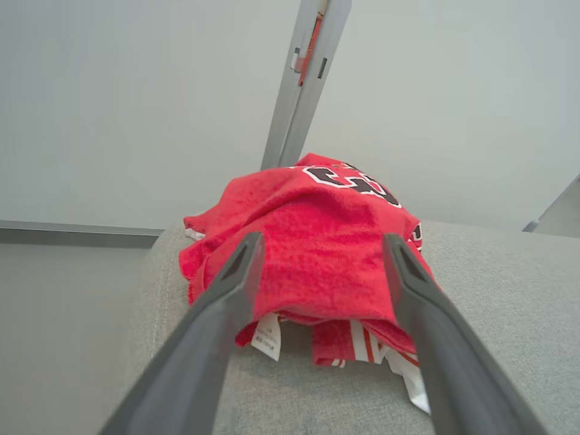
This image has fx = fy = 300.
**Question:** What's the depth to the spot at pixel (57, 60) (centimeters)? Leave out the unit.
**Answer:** 44.7

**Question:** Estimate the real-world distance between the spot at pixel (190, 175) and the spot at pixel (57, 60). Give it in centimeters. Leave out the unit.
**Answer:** 26.6

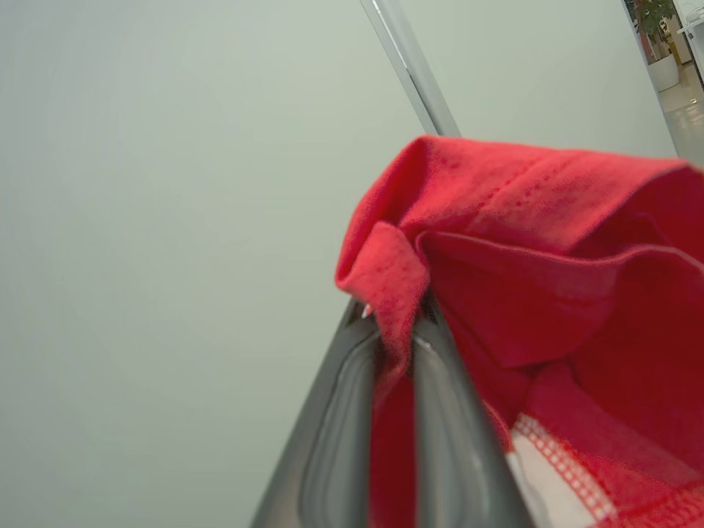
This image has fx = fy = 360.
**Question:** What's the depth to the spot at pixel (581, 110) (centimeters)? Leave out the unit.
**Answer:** 87.5

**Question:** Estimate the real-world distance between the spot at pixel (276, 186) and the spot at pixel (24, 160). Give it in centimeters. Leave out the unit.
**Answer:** 28.3

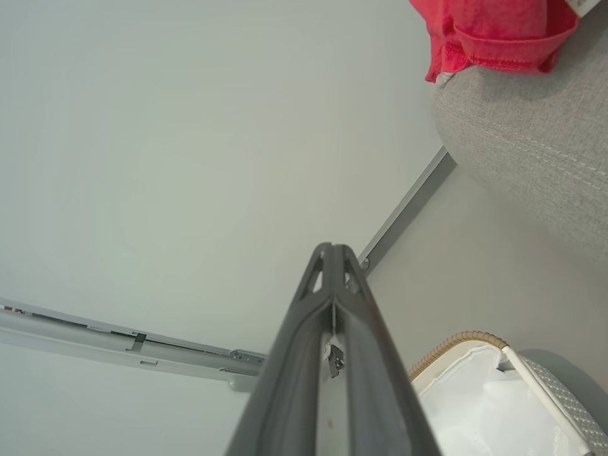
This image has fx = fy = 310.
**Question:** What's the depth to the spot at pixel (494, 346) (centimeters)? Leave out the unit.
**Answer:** 34.8

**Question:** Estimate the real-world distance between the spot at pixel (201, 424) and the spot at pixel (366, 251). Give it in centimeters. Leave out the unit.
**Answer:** 54.9

